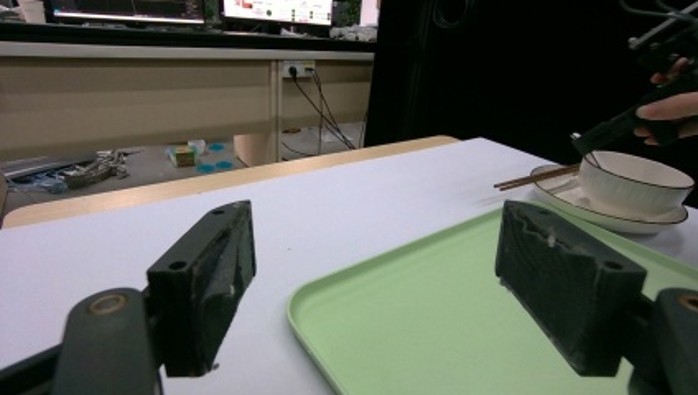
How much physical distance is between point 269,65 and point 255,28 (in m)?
0.209

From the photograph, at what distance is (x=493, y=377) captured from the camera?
0.798ft

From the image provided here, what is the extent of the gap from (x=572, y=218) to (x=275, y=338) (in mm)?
395

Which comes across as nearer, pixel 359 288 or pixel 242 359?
pixel 242 359

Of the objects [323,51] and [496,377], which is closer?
[496,377]

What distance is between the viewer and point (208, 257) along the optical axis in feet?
0.240

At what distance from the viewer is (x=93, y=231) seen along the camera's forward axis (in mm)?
350

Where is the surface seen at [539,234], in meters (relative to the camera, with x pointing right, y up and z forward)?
(0.045, -0.009, 0.084)

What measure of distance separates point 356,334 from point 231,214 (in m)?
0.206

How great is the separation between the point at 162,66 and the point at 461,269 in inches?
59.26

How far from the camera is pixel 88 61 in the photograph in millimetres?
1319

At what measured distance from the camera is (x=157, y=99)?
4.865ft

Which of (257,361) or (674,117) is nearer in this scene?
(257,361)

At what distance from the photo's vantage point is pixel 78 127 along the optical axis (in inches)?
55.27

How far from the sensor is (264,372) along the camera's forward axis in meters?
0.230

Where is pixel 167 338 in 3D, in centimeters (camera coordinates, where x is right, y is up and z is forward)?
(-3.5, -2.8, 6.9)

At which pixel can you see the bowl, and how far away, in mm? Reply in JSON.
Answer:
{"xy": [631, 181], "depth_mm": 413}

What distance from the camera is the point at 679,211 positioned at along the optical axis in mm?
438
